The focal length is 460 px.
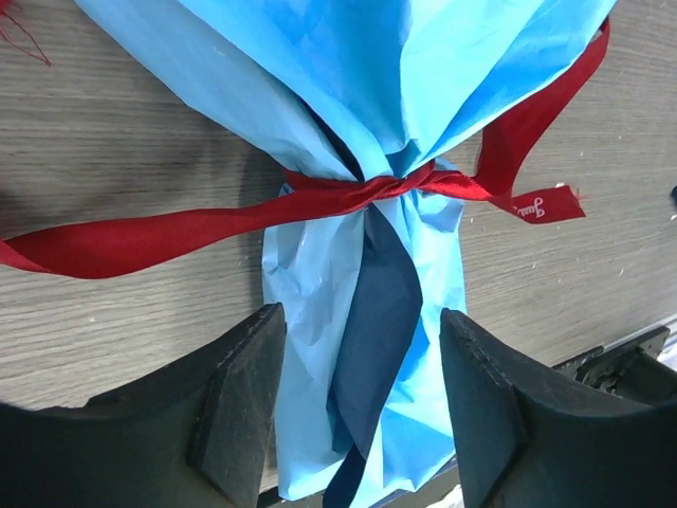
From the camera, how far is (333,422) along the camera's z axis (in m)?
0.193

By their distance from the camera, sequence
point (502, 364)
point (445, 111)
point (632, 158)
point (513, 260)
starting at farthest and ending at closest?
1. point (632, 158)
2. point (513, 260)
3. point (445, 111)
4. point (502, 364)

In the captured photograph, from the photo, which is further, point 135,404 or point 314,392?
point 314,392

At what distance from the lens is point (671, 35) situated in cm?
30.0

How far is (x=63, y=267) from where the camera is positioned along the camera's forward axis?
0.157 m

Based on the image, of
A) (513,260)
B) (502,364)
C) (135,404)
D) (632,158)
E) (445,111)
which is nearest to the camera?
(135,404)

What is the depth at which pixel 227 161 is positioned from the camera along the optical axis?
18.4 centimetres

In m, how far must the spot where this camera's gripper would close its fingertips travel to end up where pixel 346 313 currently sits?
0.027

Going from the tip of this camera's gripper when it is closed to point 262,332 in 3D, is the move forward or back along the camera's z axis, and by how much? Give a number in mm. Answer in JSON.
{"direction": "back", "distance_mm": 34}

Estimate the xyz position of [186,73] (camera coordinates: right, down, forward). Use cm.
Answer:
(-3.7, -4.4, 11.3)

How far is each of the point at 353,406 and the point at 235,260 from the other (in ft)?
0.265

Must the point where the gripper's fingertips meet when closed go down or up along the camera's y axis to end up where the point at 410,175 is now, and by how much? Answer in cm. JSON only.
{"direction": "up", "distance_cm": 4.6}

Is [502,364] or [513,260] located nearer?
[502,364]

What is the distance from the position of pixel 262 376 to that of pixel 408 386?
0.434 feet

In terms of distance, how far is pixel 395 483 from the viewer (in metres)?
0.200

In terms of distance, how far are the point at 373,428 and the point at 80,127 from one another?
0.474ft

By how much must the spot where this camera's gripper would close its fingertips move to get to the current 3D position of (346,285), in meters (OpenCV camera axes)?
(-0.003, -0.007, 0.024)

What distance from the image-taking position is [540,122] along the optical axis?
238 millimetres

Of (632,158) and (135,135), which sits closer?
(135,135)

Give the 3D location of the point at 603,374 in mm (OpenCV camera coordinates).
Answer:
(303, 137, 500)

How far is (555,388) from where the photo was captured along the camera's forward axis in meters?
0.074

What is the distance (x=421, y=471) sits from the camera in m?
0.226

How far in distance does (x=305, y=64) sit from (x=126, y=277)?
0.385 feet

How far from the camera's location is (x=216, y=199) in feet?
0.618

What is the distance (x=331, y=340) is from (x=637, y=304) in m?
0.461

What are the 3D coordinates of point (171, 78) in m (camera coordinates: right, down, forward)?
(-0.041, -0.043, 0.116)

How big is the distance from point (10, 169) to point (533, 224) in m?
0.292
